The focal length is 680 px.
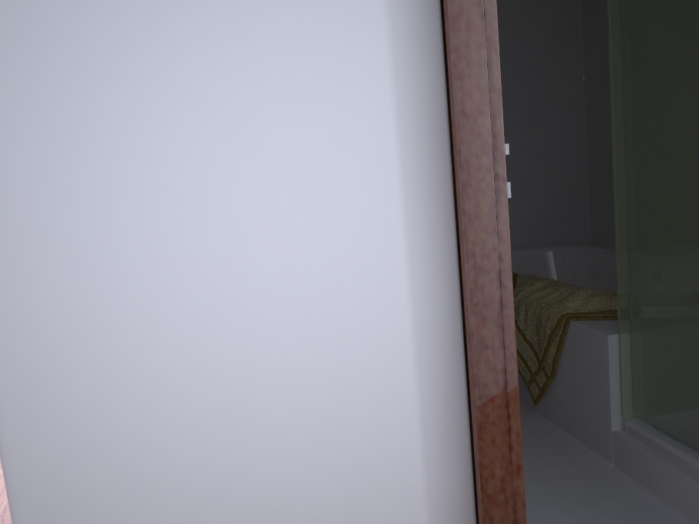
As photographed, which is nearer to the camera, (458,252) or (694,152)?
(458,252)

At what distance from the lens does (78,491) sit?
3.40ft

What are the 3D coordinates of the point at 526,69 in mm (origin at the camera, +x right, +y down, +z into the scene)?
(1012, -1104, 3919)

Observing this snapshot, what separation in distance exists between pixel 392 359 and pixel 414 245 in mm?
192

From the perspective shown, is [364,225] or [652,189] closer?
[364,225]

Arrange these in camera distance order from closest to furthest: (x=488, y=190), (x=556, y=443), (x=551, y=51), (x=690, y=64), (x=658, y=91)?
(x=488, y=190) → (x=690, y=64) → (x=658, y=91) → (x=556, y=443) → (x=551, y=51)

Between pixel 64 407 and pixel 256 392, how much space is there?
287 mm

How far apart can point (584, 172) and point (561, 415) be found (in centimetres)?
196

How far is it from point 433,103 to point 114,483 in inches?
30.6

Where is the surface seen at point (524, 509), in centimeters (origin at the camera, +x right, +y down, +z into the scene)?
(30, 42, 116)

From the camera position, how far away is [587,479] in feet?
7.29

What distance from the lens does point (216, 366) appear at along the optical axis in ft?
3.48

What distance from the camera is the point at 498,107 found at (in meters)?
1.06

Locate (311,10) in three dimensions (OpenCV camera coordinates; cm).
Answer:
(-6, -38, 102)

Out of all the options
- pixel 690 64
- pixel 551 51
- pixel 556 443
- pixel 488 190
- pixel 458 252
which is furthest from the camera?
pixel 551 51

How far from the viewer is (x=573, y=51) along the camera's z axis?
3.97m

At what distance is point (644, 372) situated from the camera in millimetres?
2164

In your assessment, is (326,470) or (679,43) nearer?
(326,470)

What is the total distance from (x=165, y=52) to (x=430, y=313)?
58cm

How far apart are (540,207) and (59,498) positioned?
347 cm

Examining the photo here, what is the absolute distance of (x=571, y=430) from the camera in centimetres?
253

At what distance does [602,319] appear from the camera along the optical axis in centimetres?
241

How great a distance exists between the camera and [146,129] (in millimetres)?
992
